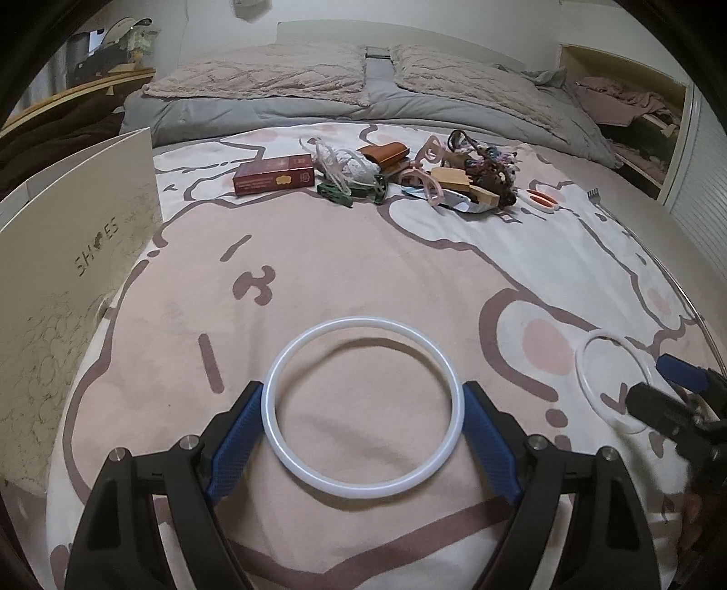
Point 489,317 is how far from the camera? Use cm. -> 15.3 cm
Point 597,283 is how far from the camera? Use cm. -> 19.0 cm
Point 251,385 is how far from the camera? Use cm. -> 10.8 cm
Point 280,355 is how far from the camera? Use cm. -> 12.0 cm
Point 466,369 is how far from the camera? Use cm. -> 12.8 cm
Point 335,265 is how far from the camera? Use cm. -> 17.8 cm
